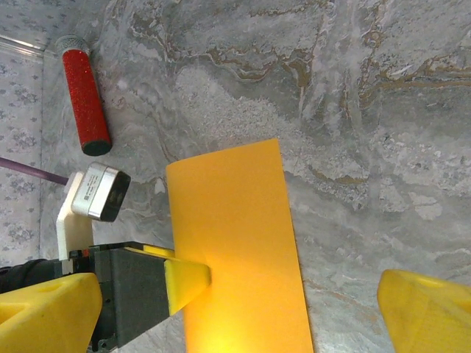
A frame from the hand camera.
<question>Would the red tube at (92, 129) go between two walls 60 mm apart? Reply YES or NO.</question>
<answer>YES.</answer>
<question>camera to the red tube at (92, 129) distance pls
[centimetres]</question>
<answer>Looks like 40.1 cm.</answer>
